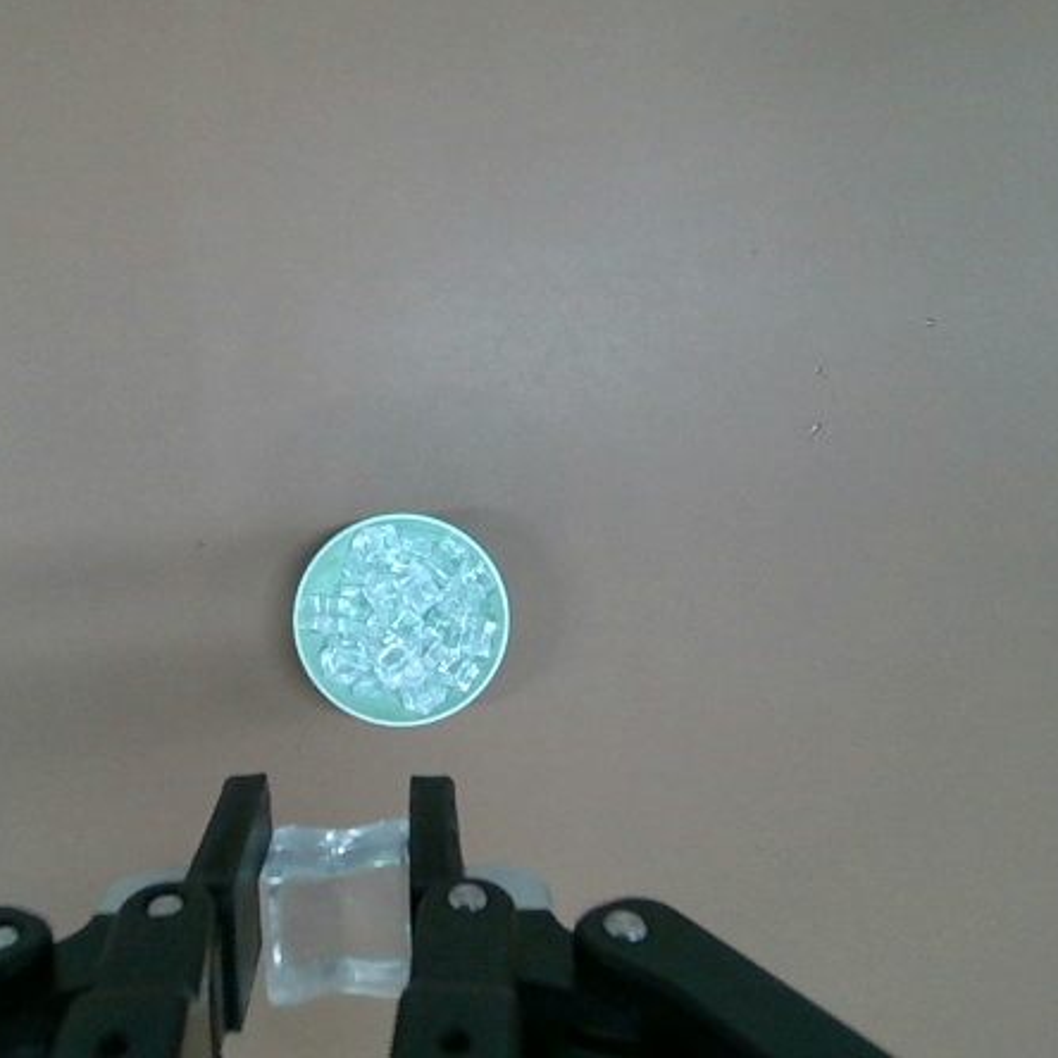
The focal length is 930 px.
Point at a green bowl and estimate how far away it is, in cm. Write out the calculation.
Pixel: (399, 620)
Opposite edges: (293, 634), (508, 607)
Size in pixels = sqrt((508 - 293)^2 + (634 - 607)^2) = 217 px
Actual size ≈ 13.5 cm
Distance = focal length * actual size / size in pixels = 930 * 13.5 / 217 = 57.9 cm
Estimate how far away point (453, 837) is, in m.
0.137
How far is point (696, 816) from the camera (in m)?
0.636
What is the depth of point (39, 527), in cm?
61.6
